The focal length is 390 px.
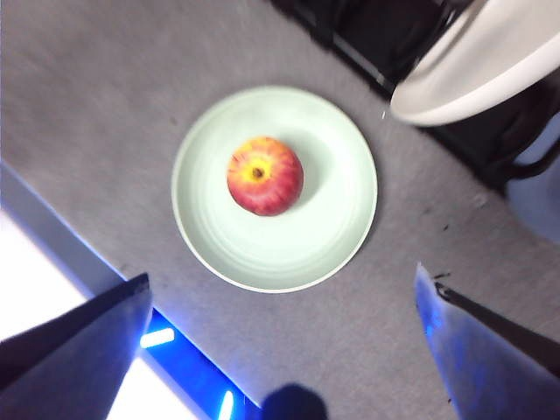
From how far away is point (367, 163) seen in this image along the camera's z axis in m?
0.391

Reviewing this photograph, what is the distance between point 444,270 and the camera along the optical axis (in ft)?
1.303

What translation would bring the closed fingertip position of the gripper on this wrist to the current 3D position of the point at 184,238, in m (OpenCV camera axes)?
(-0.099, 0.003, 0.245)

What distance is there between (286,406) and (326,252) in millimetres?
155

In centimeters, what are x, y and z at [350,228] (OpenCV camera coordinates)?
(6.3, 2.0, 39.3)

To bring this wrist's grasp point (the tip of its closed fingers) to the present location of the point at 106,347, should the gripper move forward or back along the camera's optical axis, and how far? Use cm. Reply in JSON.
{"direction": "back", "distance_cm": 3.9}

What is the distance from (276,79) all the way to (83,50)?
0.687 ft

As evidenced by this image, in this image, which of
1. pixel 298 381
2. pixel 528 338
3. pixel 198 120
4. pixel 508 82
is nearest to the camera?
pixel 528 338

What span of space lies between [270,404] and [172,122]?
0.993 ft

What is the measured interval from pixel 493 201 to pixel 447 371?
34.3 cm

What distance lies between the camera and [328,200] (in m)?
0.404

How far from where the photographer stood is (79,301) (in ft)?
1.326

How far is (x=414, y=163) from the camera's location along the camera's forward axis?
409 mm

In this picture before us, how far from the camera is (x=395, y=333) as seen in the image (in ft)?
1.286

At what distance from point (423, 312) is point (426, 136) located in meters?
0.328

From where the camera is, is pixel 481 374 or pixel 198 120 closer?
pixel 481 374

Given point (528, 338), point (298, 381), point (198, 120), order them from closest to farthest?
point (528, 338) < point (298, 381) < point (198, 120)

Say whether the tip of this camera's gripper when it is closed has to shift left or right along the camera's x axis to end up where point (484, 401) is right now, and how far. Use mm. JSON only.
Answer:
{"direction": "right", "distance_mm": 46}

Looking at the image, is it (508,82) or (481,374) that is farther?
(508,82)

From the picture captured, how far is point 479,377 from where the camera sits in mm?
93

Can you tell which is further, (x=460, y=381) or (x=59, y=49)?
(x=59, y=49)

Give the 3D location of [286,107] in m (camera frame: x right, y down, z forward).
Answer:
(0.000, -0.104, 0.402)

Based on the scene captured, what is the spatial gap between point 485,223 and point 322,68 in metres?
0.232

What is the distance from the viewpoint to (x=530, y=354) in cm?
8.4

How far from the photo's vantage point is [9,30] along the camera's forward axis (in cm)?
42.7

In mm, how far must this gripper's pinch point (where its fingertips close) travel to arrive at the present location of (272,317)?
276

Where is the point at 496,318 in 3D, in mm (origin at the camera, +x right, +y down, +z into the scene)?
(53, 28, 101)
